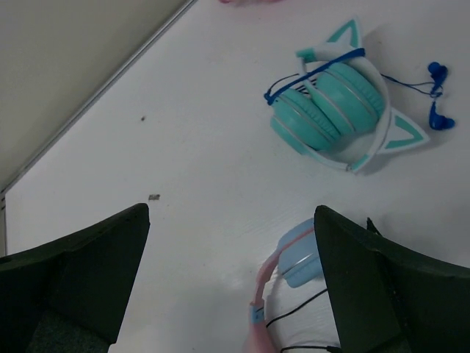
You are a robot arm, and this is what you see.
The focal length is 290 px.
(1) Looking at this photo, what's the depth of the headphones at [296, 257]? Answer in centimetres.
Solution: Close to 29.6 cm.
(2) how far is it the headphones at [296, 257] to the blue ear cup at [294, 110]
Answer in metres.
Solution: Around 0.160 m, point to point.
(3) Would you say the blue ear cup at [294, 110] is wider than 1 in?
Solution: Yes.
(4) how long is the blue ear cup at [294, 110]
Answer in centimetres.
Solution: Approximately 8.3 cm.
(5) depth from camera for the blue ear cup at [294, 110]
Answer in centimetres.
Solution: It's about 32.5 cm away.
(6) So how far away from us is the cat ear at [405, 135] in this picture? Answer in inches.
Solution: Estimated at 11.7 in.
